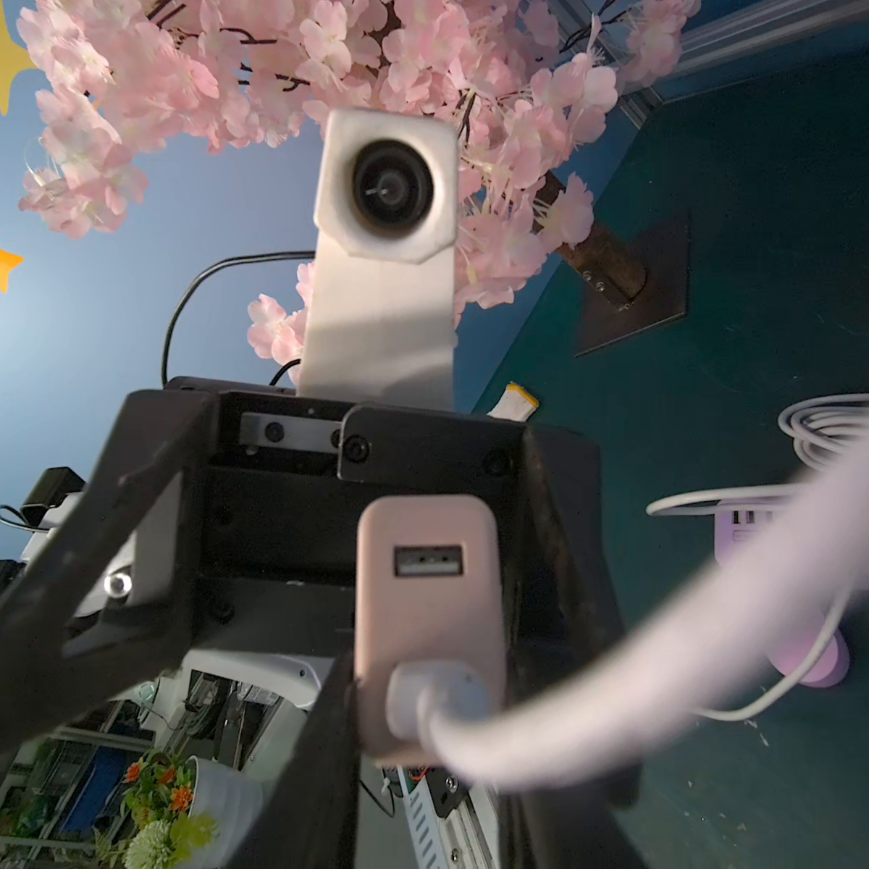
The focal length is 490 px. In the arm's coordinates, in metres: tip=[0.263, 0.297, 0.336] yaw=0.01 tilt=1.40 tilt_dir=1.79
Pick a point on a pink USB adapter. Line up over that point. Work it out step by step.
Pink USB adapter: at (429, 573)
Going straight down, the gripper lands at: (424, 684)
Offset right in the image ≈ 0.015 m
Offset up in the image ≈ 0.011 m
Image right, in the arm's axes = (cos(yaw), sin(yaw)) = (cos(0.01), sin(0.01)) = (1.000, 0.010)
Image up, in the arm's axes = (-sin(yaw), cos(yaw)) = (-0.010, 1.000)
Move = offset right · image right + offset up · image up = 0.015 · (1.000, 0.010) + 0.011 · (-0.010, 1.000) = (0.015, 0.011) m
New position = tip + move = (0.263, 0.297) + (0.015, 0.011) = (0.278, 0.308) m
Distance to move = √(0.015² + 0.011²) = 0.019 m
Lined up before the move (within 0.02 m)? 0.019 < 0.02, so yes
